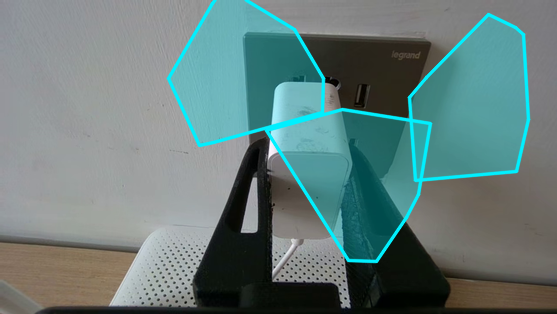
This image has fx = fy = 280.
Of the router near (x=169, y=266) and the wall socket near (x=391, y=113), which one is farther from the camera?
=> The router
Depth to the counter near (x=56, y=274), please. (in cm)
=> 25.5 cm
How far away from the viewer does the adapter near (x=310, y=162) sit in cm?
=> 10.1 cm
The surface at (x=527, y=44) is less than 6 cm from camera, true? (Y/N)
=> N
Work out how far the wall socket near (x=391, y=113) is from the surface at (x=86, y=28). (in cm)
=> 17.1 cm
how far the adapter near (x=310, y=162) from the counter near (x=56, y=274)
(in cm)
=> 28.4 cm
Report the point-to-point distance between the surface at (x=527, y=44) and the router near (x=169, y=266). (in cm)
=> 26.1 cm
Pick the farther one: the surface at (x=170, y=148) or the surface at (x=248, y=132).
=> The surface at (x=170, y=148)
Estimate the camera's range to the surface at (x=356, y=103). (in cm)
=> 15.1 cm
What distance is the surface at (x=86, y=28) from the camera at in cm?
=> 15.1 cm
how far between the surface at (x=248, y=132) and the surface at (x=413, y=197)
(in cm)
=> 12.5 cm
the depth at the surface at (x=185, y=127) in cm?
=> 18.3 cm
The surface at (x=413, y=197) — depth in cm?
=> 19.9 cm
